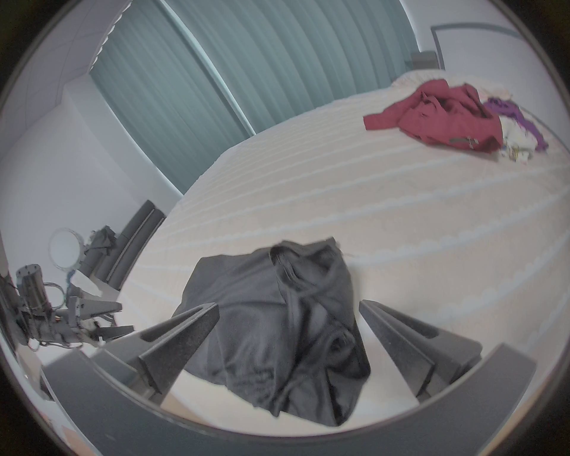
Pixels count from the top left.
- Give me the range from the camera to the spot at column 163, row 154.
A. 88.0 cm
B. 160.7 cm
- B. 160.7 cm
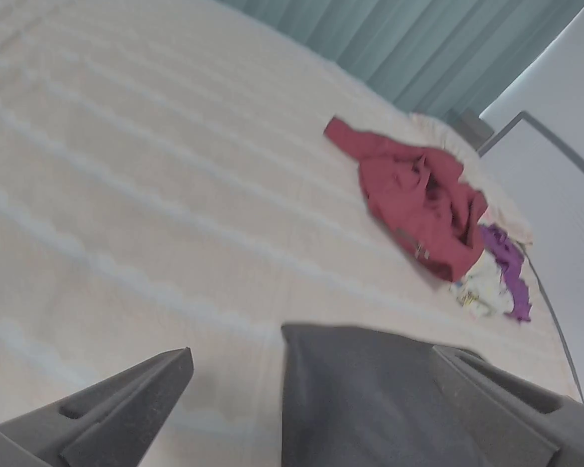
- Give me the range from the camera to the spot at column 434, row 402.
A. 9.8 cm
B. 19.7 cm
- B. 19.7 cm
